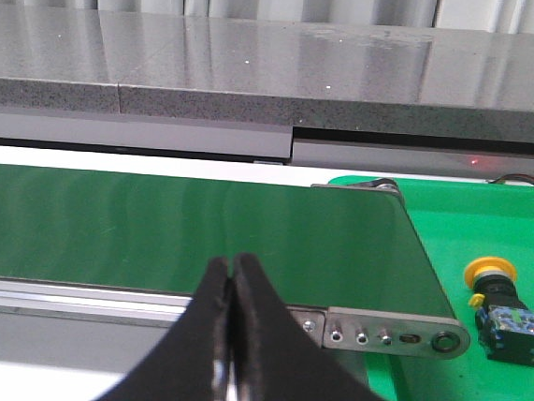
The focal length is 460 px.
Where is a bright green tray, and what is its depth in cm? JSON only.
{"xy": [460, 224], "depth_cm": 44.5}
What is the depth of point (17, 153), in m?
0.563
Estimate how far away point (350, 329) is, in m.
0.257
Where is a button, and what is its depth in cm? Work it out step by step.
Pixel: (497, 305)
Opposite edges: (487, 257), (516, 364)
Span in pixels = √((516 − 487)² + (364 − 257)²) = 111 px
Physical span ≈ 8.2 cm
Depth = focal length × physical span ÷ span in pixels = 460 × 8.2 ÷ 111 = 34.0 cm
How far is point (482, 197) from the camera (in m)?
0.456
